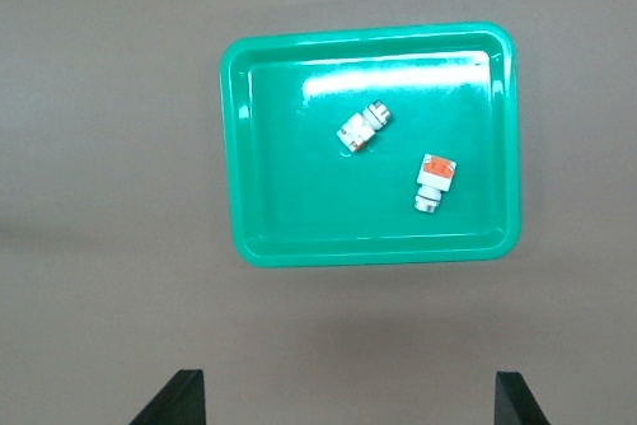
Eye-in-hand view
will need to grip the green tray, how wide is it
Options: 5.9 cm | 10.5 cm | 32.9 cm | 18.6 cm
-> 32.9 cm
